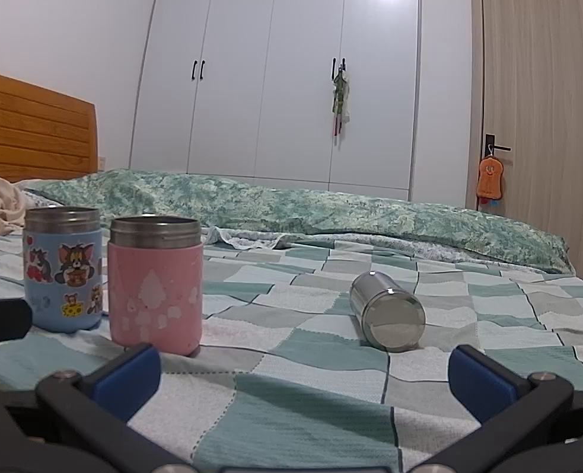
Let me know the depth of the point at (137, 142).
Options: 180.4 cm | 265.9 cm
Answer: 265.9 cm
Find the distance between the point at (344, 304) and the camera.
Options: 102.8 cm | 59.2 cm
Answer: 59.2 cm
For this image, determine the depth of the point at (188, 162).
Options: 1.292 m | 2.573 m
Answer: 2.573 m
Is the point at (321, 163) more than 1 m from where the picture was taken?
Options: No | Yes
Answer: Yes
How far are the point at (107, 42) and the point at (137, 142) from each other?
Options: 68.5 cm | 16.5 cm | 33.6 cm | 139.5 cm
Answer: 68.5 cm
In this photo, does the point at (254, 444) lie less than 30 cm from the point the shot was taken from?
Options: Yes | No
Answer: Yes
